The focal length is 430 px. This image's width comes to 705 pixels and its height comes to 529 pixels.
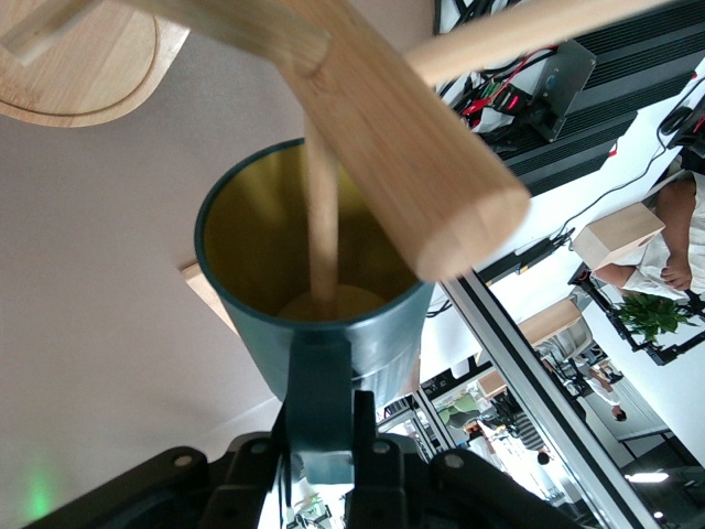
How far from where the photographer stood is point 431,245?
0.232 ft

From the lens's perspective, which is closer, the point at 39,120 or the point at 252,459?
the point at 252,459

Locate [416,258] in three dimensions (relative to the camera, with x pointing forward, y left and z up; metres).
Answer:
(0.073, -0.010, 0.002)

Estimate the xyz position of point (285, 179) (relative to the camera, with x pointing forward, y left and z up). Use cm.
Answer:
(15.8, 2.6, 3.3)

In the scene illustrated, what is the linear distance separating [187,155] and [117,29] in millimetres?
121

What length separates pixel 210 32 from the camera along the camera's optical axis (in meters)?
0.08

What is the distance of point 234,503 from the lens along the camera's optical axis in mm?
88

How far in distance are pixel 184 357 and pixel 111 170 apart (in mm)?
378

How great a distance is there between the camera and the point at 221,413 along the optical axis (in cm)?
92.5

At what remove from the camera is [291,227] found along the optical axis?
0.568ft

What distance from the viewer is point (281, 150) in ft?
0.49

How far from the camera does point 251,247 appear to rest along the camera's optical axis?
0.535 feet

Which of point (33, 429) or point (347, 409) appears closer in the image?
point (347, 409)

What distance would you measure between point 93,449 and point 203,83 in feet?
2.37

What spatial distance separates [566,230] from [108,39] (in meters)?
1.06

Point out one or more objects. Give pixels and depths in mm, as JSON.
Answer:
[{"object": "thick post", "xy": [409, 132], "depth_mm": 75}, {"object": "cup", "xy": [253, 331], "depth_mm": 125}]

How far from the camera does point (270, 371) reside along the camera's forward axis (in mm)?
148

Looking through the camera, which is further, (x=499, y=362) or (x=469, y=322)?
(x=469, y=322)
